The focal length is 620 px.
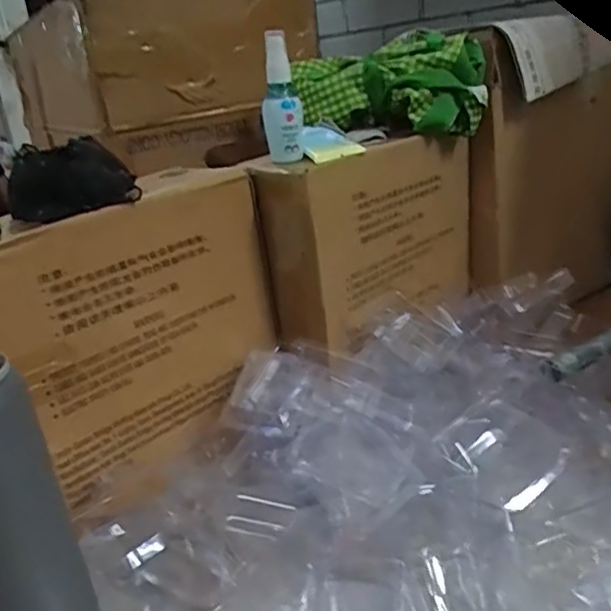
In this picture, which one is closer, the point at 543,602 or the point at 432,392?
the point at 543,602

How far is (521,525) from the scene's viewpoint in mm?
473

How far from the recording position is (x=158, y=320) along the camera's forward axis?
0.566 meters

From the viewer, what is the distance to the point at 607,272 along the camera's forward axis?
924mm

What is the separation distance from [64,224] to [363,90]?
0.386 meters

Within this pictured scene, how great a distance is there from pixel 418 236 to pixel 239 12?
381 mm

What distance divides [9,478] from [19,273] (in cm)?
14.9

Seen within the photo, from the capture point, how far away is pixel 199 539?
1.726 ft

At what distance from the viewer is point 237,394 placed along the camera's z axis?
61.4cm

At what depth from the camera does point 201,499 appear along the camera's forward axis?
0.537m

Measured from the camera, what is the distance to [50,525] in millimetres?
439

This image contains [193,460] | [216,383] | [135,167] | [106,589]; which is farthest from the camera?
[135,167]

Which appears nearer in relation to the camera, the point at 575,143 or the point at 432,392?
the point at 432,392

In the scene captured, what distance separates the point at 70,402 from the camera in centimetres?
51.7

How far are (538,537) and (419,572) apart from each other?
9.3 cm

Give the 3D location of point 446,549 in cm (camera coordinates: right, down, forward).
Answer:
(10.8, 18.7, 47.7)

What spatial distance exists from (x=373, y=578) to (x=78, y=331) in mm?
301

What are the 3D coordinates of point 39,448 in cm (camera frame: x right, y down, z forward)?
(-16.9, 9.1, 39.6)

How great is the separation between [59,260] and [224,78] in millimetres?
432

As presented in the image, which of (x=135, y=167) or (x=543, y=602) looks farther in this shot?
(x=135, y=167)

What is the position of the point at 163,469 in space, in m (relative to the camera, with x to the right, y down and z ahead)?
(-0.128, 0.148, 0.561)

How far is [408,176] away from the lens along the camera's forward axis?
2.280 feet

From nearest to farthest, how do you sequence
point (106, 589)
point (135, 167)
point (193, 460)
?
point (106, 589) → point (193, 460) → point (135, 167)
